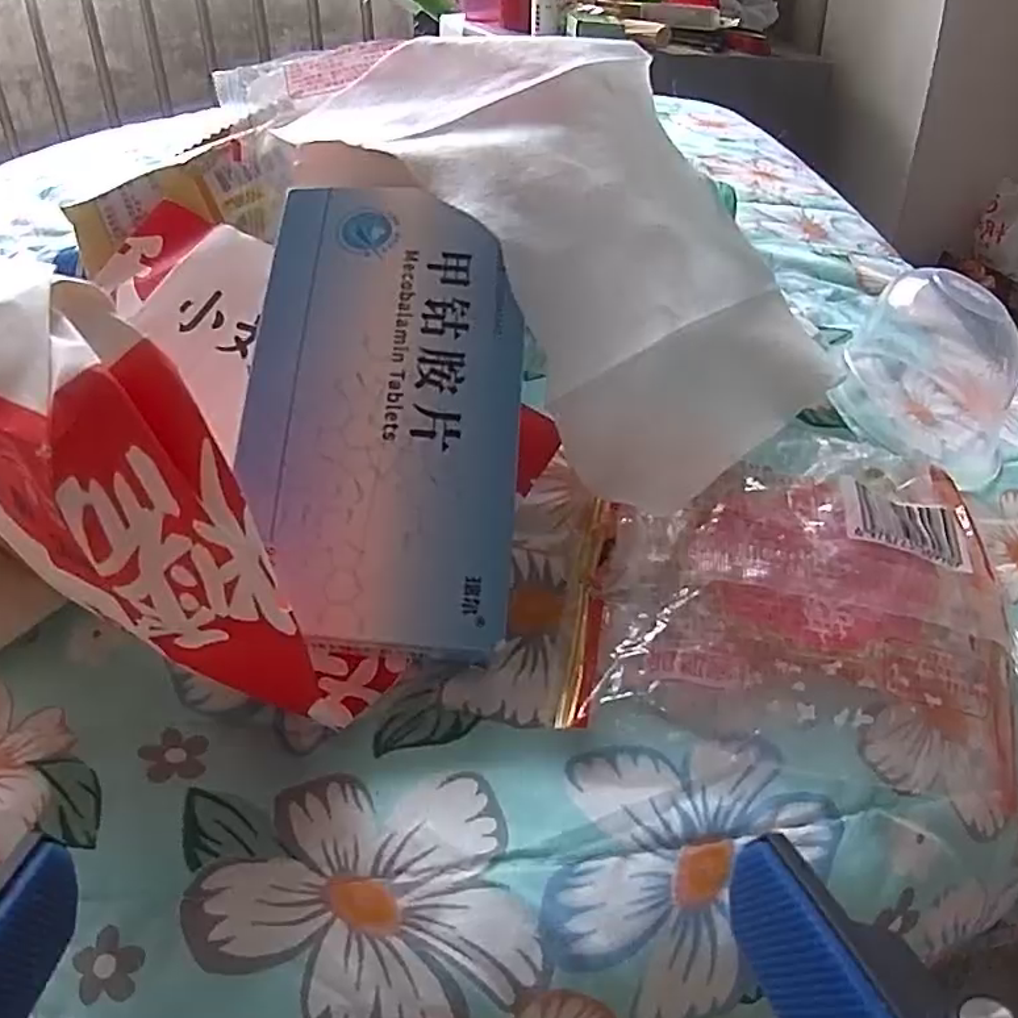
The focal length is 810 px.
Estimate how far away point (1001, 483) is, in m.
0.251
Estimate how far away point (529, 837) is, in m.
0.174
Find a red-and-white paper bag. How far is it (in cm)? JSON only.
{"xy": [129, 517], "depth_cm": 14.8}
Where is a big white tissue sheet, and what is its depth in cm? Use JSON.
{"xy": [603, 240], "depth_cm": 21.4}
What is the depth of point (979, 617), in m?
0.193
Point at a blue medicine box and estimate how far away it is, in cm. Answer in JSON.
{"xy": [379, 425], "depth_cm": 19.7}
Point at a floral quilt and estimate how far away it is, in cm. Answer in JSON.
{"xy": [393, 923], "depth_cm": 16.4}
